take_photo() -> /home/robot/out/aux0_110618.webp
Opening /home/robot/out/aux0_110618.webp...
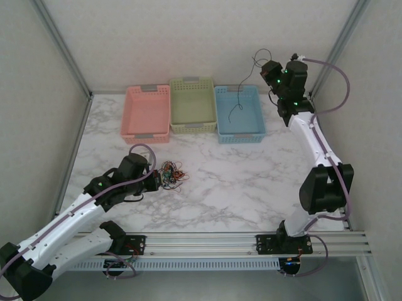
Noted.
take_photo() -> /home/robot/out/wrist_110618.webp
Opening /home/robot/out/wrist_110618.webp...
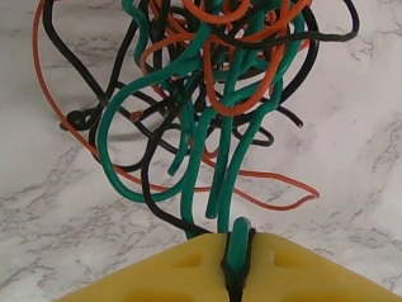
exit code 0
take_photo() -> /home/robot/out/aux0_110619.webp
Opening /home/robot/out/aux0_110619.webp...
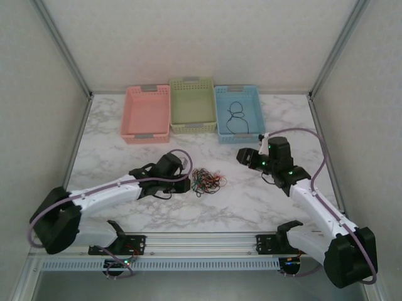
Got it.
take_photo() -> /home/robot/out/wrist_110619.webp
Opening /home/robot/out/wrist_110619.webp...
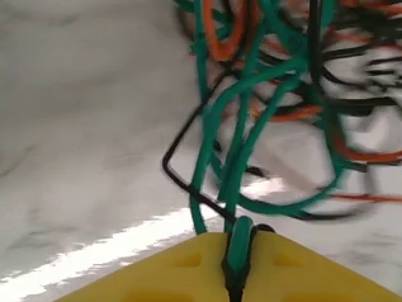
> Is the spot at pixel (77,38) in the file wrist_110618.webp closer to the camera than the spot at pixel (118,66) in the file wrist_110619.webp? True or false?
False
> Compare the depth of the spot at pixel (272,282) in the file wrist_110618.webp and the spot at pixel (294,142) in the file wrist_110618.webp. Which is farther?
The spot at pixel (294,142) in the file wrist_110618.webp
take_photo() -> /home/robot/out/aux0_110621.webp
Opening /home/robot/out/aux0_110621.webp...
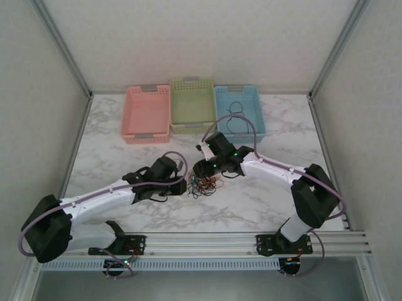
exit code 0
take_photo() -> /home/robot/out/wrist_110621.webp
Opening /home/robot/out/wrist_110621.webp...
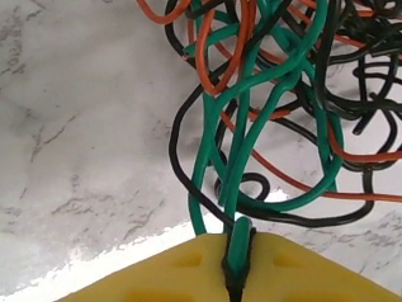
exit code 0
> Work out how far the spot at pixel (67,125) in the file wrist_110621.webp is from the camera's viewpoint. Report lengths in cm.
14.9 cm
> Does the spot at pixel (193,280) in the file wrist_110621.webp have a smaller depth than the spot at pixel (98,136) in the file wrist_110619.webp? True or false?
True
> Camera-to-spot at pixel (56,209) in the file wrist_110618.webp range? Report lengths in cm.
22.0 cm
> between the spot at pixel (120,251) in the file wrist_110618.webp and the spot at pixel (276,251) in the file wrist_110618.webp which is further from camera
The spot at pixel (120,251) in the file wrist_110618.webp
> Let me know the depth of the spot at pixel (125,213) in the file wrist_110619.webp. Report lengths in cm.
15.8 cm
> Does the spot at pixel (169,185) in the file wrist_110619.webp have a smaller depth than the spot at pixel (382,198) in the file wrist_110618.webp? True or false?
True
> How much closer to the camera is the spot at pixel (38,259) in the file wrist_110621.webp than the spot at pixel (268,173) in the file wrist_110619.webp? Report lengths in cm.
2.5 cm
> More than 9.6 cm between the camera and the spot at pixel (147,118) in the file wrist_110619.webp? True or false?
True
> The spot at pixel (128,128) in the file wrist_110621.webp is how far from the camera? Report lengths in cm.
15.7 cm
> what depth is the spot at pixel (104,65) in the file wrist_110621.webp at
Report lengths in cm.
15.1 cm
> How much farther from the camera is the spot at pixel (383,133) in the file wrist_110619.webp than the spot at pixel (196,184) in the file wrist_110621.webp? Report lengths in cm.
4.7 cm
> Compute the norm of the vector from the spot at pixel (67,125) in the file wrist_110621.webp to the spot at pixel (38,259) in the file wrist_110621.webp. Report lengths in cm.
4.0 cm
